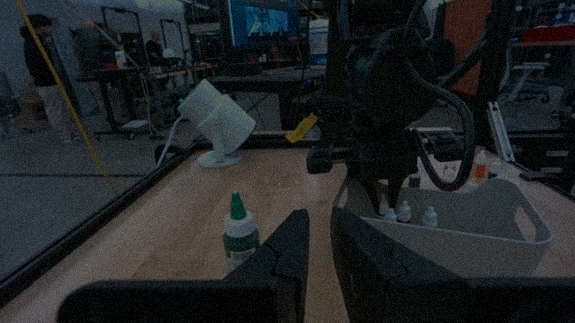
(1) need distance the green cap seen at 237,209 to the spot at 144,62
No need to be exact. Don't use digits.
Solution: three hundred thirty-two centimetres
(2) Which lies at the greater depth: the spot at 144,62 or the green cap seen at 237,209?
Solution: the spot at 144,62
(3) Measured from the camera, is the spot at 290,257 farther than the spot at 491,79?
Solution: no
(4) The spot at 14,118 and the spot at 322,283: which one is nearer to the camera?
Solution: the spot at 322,283
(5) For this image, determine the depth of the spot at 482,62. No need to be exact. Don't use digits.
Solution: sixty-one centimetres
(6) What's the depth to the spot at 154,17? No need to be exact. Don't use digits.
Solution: three hundred twenty-one centimetres
